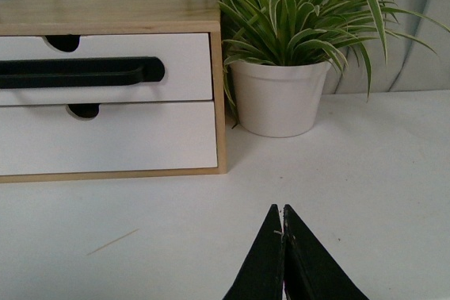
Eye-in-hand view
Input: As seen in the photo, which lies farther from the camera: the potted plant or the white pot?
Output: the white pot
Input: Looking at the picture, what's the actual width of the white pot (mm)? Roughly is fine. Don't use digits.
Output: one hundred forty millimetres
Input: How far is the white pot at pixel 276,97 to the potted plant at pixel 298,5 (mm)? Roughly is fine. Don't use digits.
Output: one hundred thirty-six millimetres
